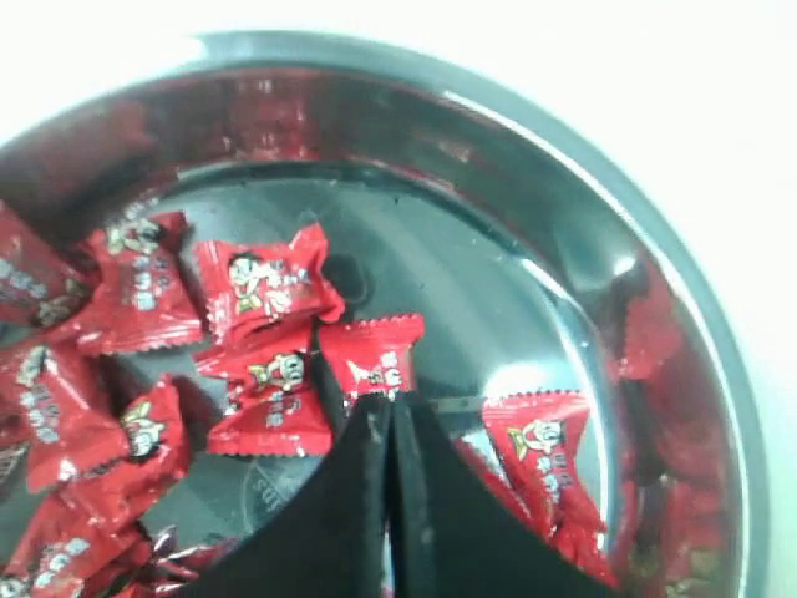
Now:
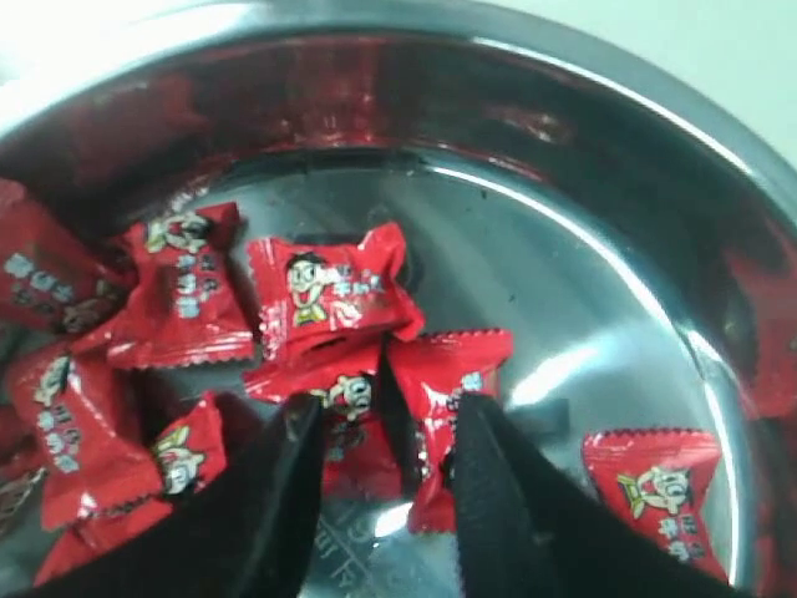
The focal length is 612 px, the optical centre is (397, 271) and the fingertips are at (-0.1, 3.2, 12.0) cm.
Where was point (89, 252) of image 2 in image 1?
[58, 255]
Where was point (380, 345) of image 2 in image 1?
[310, 327]
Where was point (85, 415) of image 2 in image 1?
[61, 393]
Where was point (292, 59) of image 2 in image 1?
[230, 88]
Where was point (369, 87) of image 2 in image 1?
[300, 111]
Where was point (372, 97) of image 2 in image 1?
[304, 119]
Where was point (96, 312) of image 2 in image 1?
[66, 307]
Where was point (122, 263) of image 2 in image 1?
[87, 264]
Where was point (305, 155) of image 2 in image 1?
[245, 167]
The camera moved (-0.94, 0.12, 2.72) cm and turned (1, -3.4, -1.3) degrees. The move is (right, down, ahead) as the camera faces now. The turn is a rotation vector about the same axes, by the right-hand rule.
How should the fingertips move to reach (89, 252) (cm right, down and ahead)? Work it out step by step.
In image 1: (58, 255)
Lens distortion: small, but there's too little parallax to triangulate reliably
Depth by eye ≈ 12.8 cm
Right of the camera = (x - centre x) * depth / focal length = (89 - 397) * 12.8 / 612 = -6.4 cm
Down from the camera = (y - centre y) * depth / focal length = (252 - 271) * 12.8 / 612 = -0.4 cm
From the fingertips = (right, down, depth) - fingertips = (-6.4, -0.4, 12.8) - (-0.1, 3.2, 12.0) = (-6.3, -3.6, 0.8) cm
Would closing now pinch that exact spot? no
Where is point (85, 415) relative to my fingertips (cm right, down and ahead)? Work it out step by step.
In image 1: (61, 393)
Lens distortion: small
Without the rotation = (61, 393) rotated by (-1, 3.4, 1.3) degrees = (103, 393)
Disparity in y = 393 - 415 = -22 px
Pixels from centre = 393 - 271 = 122 px
Depth = (focal length * move down - pixels from centre * move ahead) / disparity = (612 * 0.12 - 122 * 2.72) / (-22) = (73.44 - 331.84) / (-22) = -258.4 / (-22) = 11.7 cm
Right of the camera = (x - centre x) * depth / focal length = (85 - 397) * 11.7 / 612 = -6.0 cm
Down from the camera = (y - centre y) * depth / focal length = (415 - 271) * 11.7 / 612 = 2.8 cm
From the fingertips = (right, down, depth) - fingertips = (-6.0, 2.8, 11.7) - (-0.1, 3.2, 12.0) = (-5.9, -0.4, -0.3) cm
Would closing now pinch that exact spot? no
